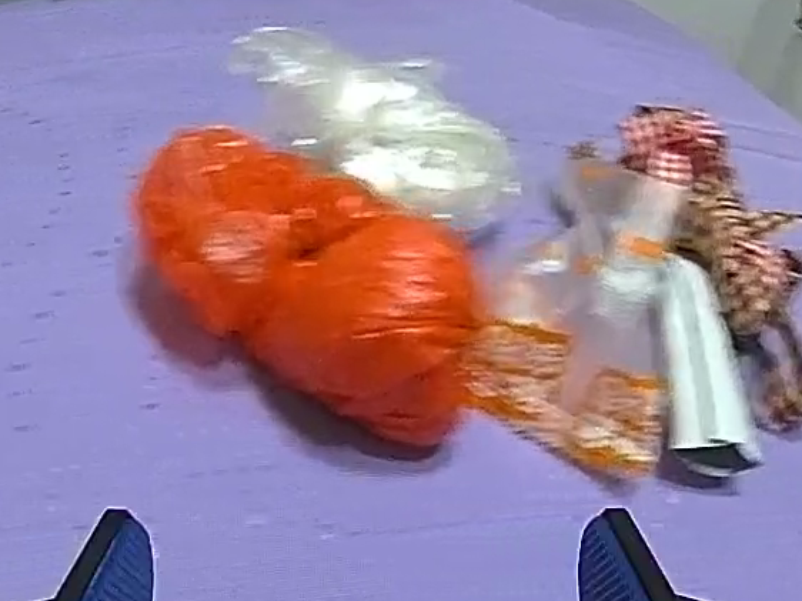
Teleop here, how wide is the orange bag so I can set the jaws? [millimetres]

It's about 44 mm across.

The orange bag — depth? [millimetres]

170 mm from the camera.

